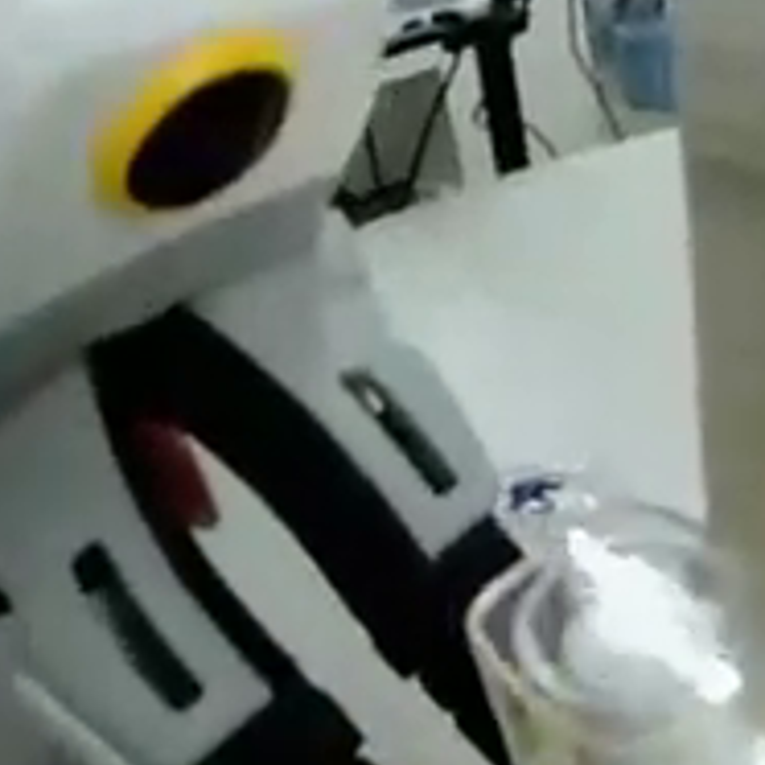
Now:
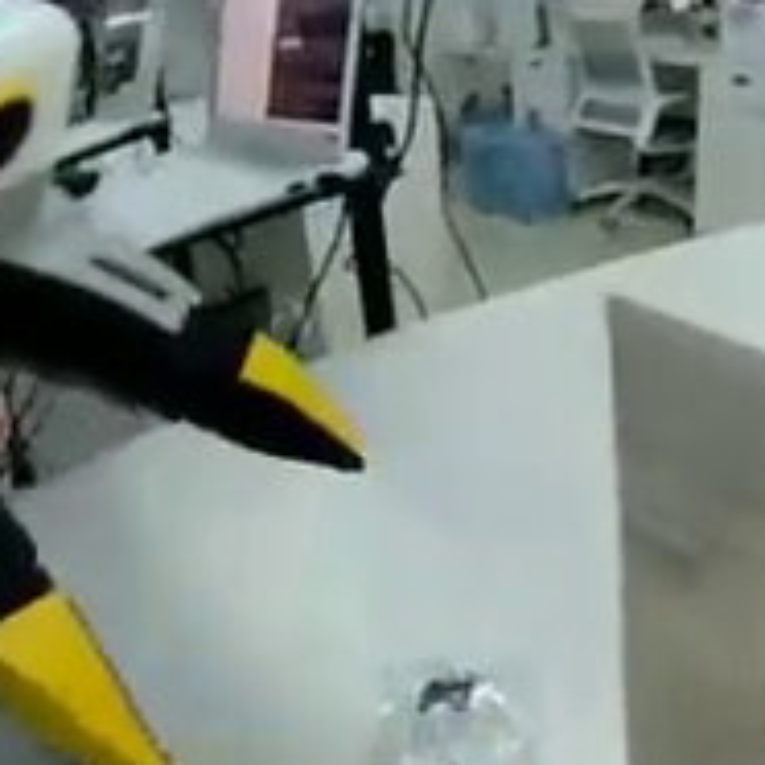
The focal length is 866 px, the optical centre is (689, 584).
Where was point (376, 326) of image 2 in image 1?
[506, 166]
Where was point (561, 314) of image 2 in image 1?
hidden
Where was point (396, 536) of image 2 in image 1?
[520, 348]
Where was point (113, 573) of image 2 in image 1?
hidden
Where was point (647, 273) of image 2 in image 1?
out of view
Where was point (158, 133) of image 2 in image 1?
hidden
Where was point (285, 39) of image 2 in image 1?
out of view
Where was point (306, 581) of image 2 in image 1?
hidden
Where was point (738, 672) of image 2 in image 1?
out of view
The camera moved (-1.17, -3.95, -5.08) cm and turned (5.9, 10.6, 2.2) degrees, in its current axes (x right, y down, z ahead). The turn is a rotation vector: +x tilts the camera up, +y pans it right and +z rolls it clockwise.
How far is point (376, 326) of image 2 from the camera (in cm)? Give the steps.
Same point in image 1: (506, 166)
Lens distortion: too large to triangulate
Depth ≈ 80.9 cm
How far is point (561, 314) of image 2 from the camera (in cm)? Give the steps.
Same point in image 1: hidden, so can't triangulate
Depth ≈ 64.4 cm
